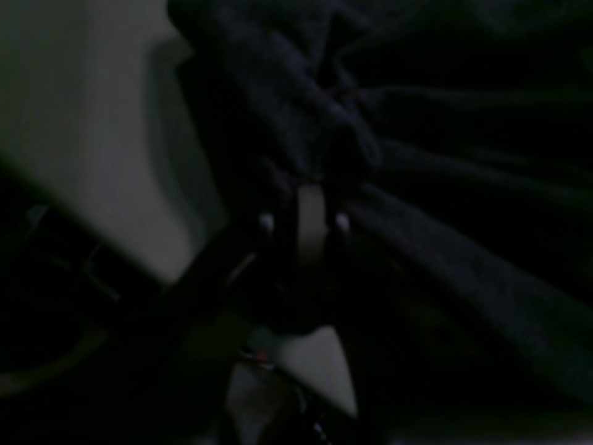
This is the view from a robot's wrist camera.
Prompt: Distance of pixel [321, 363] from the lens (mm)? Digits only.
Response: 126

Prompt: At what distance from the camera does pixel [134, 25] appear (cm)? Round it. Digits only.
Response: 13

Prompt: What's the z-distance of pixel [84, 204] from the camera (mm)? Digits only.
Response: 120

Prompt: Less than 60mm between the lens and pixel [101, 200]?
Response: no

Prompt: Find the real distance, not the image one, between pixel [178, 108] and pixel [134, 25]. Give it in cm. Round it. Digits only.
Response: 4

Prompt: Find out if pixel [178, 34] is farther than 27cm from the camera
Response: no

